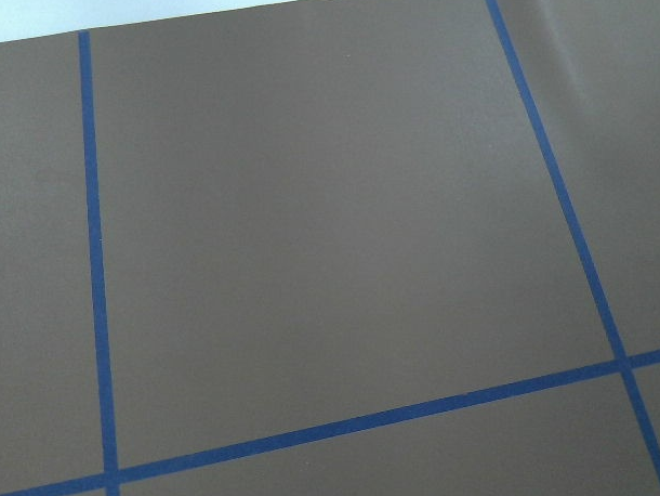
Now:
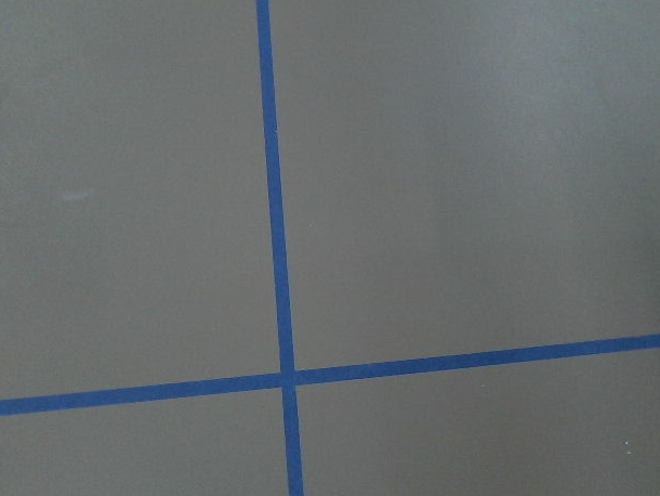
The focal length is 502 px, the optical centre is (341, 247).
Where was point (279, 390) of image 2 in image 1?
[103, 490]
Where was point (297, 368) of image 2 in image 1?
[120, 467]
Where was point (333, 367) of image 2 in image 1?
[156, 462]
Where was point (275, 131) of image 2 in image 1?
[99, 239]
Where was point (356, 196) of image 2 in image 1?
[177, 290]
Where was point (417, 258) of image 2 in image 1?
[237, 343]
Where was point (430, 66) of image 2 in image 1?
[245, 160]
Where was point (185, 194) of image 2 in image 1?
[14, 309]
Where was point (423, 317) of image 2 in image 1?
[245, 401]
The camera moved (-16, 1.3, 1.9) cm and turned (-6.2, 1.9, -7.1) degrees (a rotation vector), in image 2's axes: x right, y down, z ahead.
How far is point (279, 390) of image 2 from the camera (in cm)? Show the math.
Match in image 1: (103, 490)
Lens distortion: small
Corrected for the turn = (103, 490) rotated by (6.2, -1.9, 7.1) degrees = (68, 399)
Parallax in x = 68 − 279 = -211 px
Pixels from centre = 68 − 341 = -273 px
Depth = (focal length × move right − pixels from centre × move ahead) ÷ parallax = (502 × (-16) − (-273) × 1.9) ÷ (-211) = (-8032 − (-518.7)) ÷ (-211) = -7513.3 ÷ (-211) = 35.6 cm
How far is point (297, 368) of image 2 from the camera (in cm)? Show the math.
Match in image 1: (120, 467)
Lens distortion: small
Corrected for the turn = (120, 467) rotated by (6.2, -1.9, 7.1) degrees = (87, 379)
Parallax in x = 87 − 297 = -210 px
Pixels from centre = 87 − 341 = -254 px
Depth = (focal length × move right − pixels from centre × move ahead) ÷ parallax = (502 × (-16) − (-254) × 1.9) ÷ (-210) = (-8032 − (-482.6)) ÷ (-210) = -7549.4 ÷ (-210) = 35.9 cm
